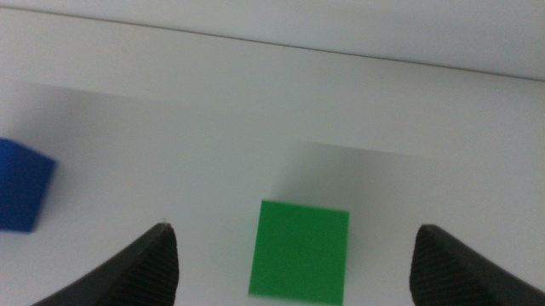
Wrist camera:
Which one is closer up, the green cube @ (300, 252) or the spot at pixel (383, 153)?
Answer:
green cube @ (300, 252)
What's the z-distance of the spot at pixel (100, 144) from the camera, in inches? Digits only.
Answer:
10.9
Between the spot at pixel (159, 277) and the spot at pixel (375, 185), what's closest to the camera?
Answer:
spot at pixel (159, 277)
Would you say the spot at pixel (186, 55) or the blue cube @ (24, 187) is farther from the camera?
Answer:
spot at pixel (186, 55)
I'd like to know the distance between the green cube @ (300, 252) and the blue cube @ (24, 187). Answer in inches. Digits only.
Answer:
6.8
I'm checking: the spot at pixel (117, 41) further than 7.1 inches from the camera? Answer yes or no.
Answer:
yes
